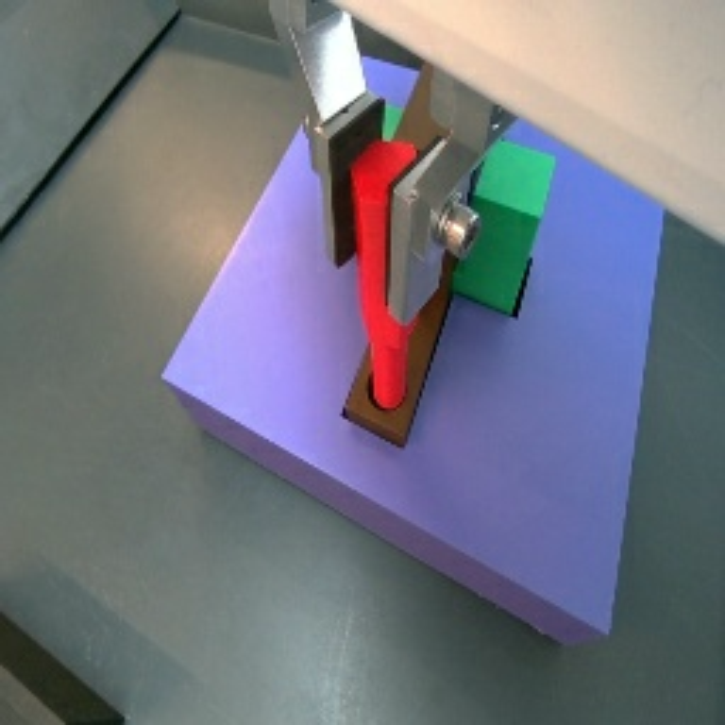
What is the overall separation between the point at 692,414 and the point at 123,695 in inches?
13.48

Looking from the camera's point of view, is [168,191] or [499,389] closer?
[499,389]

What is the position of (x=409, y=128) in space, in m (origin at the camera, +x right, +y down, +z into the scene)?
(0.022, -0.071, 0.179)

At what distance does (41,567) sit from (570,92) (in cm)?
31.3

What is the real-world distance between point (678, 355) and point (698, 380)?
16mm

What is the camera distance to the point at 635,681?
0.704ft

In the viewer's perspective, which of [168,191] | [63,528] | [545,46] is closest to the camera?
[545,46]

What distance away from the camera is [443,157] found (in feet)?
0.376

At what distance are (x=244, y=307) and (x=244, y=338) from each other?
15 mm

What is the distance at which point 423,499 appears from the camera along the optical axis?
0.662ft

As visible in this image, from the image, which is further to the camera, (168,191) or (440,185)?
(168,191)

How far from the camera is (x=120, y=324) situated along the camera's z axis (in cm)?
31.8

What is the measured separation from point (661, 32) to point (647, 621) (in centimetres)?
24.1

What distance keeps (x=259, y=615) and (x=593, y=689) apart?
0.171m

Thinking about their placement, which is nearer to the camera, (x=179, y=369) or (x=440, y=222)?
(x=440, y=222)

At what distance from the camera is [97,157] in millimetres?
388

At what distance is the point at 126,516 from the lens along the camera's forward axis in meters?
0.265

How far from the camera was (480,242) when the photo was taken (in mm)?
213

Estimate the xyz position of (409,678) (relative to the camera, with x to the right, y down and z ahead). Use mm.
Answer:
(28, 120, 222)

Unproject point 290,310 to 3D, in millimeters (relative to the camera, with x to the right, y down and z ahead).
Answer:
(-36, -22, 246)

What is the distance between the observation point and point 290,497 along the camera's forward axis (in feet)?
0.858

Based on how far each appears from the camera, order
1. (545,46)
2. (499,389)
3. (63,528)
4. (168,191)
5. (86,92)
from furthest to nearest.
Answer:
(86,92)
(168,191)
(63,528)
(499,389)
(545,46)

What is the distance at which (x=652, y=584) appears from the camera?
23.0cm
